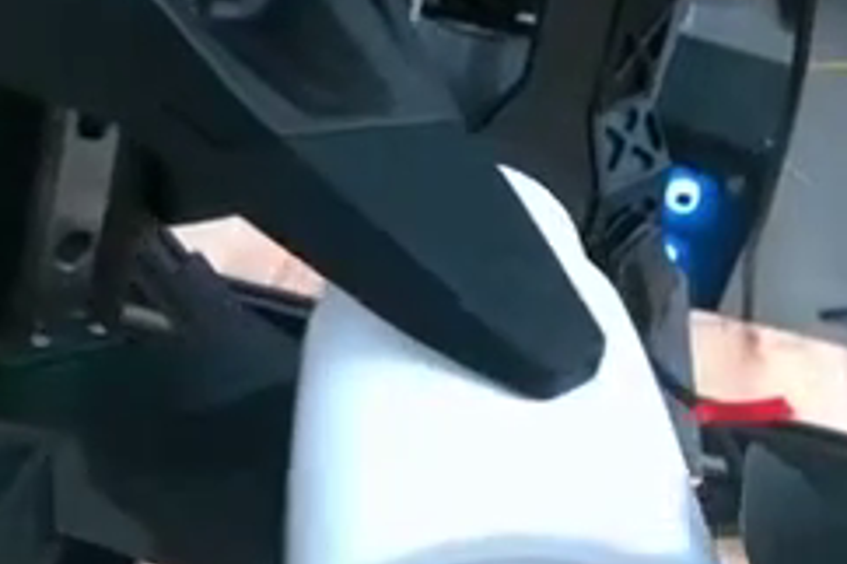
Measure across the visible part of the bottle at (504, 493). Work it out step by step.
Real size ≈ 3.8 cm
Endpoints: (288, 562), (675, 439)
Size in the image = sqrt((675 - 288)^2 + (562 - 439)^2) = 406 px
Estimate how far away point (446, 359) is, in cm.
11.3
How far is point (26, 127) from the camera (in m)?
0.149
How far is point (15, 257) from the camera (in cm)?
15.8
